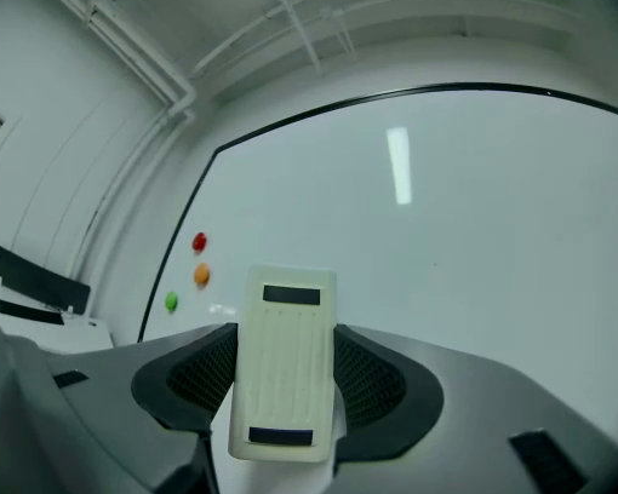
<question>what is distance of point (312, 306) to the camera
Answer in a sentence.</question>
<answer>The camera is 9.9 cm from point (312, 306).</answer>
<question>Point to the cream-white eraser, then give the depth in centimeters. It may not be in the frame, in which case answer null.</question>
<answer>(286, 363), 8.5 cm</answer>
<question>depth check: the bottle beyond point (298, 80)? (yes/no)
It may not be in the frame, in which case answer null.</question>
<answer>null</answer>
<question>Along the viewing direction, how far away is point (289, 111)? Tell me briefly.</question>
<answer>98.9 cm from the camera.</answer>
